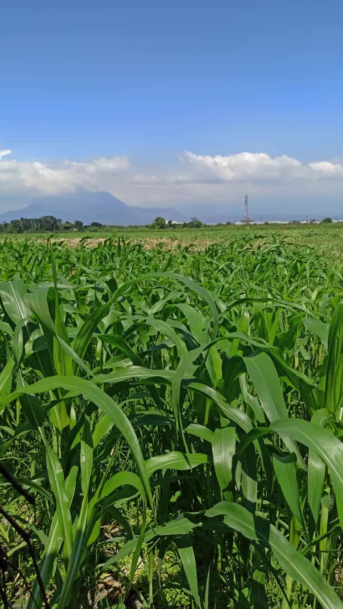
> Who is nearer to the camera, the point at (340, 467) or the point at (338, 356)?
The point at (340, 467)
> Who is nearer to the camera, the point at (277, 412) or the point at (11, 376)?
The point at (277, 412)
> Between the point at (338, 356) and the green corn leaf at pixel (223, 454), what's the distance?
41 centimetres
